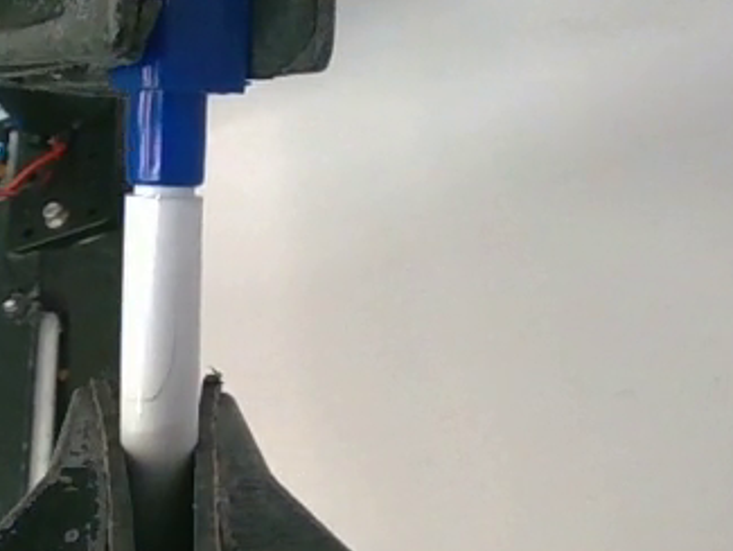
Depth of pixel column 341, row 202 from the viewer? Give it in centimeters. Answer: 47.6 centimeters
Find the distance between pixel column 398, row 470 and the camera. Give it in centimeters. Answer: 39.5 centimeters
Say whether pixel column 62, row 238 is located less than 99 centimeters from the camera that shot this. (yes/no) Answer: yes
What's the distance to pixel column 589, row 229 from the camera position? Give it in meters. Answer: 0.429 meters
